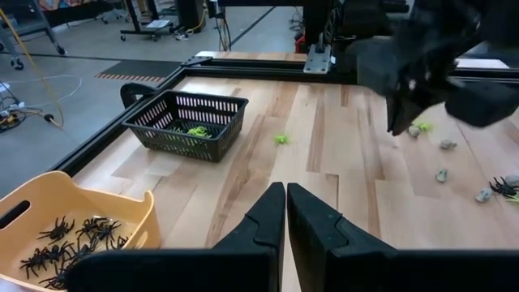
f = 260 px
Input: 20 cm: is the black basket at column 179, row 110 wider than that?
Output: No.
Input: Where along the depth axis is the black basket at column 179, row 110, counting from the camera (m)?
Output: 0.453 m from the camera.
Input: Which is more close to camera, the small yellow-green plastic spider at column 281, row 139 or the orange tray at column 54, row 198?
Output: I'd say the orange tray.
